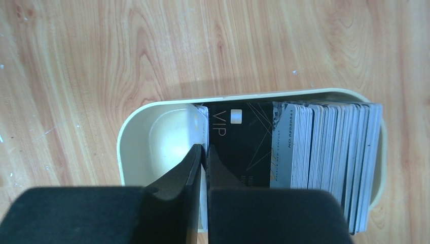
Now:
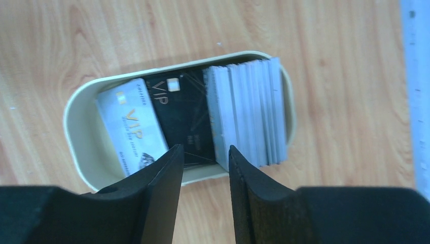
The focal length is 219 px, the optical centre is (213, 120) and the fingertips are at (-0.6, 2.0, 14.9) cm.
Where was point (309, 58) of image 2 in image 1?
[410, 93]
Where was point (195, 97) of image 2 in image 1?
[258, 133]
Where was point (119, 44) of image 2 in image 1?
[182, 68]
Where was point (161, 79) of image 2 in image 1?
[224, 108]
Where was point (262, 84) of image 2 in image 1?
[353, 135]
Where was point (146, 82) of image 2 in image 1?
[208, 110]
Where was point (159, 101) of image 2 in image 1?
[218, 132]
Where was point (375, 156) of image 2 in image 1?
out of view
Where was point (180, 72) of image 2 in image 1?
[246, 104]
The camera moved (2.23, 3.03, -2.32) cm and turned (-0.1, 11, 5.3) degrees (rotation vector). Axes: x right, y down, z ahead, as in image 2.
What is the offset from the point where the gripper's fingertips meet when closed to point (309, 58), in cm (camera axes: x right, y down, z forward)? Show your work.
Same point in image 1: (410, 93)
Lens distortion: small
Corrected for the turn = (410, 93) rotated by (0.1, -11, -5.3) degrees = (342, 82)
Parallax in x = 342 - 309 = 33 px
Pixels from centre = 342 - 213 = 129 px
Depth = (focal length * move right - pixels from centre * move ahead) / parallax = (219 * 2.23 - 129 * (-2.32)) / 33 = (488.37 - (-299.28)) / 33 = 787.65 / 33 = 23.9 cm
Right of the camera = (x - centre x) * depth / focal length = (309 - 213) * 23.9 / 219 = 10.5 cm
Down from the camera = (y - centre y) * depth / focal length = (58 - 120) * 23.9 / 219 = -6.8 cm
From the fingertips = (right, down, depth) - fingertips = (10.5, -6.8, 23.9) - (-0.6, 2.0, 14.9) = (11.1, -8.8, 9.0) cm
Would closing now pinch that exact spot? no
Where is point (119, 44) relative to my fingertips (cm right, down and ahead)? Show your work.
Same point in image 1: (182, 68)
Lens distortion: small
Corrected for the turn = (182, 68) rotated by (0.1, -11, -5.3) degrees = (132, 70)
Parallax in y = 70 - 44 = 26 px
Pixels from centre = 70 - 120 = -50 px
Depth = (focal length * move down - pixels from centre * move ahead) / parallax = (219 * 3.03 - (-50) * (-2.32)) / 26 = (663.57 - 116) / 26 = 547.57 / 26 = 21.1 cm
Right of the camera = (x - centre x) * depth / focal length = (119 - 213) * 21.1 / 219 = -9.1 cm
Down from the camera = (y - centre y) * depth / focal length = (44 - 120) * 21.1 / 219 = -7.3 cm
From the fingertips = (right, down, depth) - fingertips = (-9.1, -7.3, 21.1) - (-0.6, 2.0, 14.9) = (-8.5, -9.3, 6.2) cm
Would closing now pinch that exact spot? no
